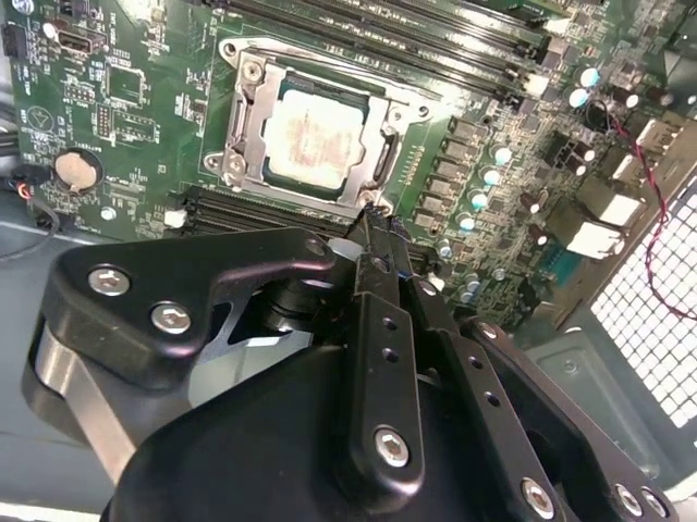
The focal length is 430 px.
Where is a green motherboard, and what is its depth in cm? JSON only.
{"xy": [134, 87], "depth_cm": 20.2}
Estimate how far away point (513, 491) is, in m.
0.06
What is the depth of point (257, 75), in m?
0.19
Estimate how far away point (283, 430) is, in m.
0.07
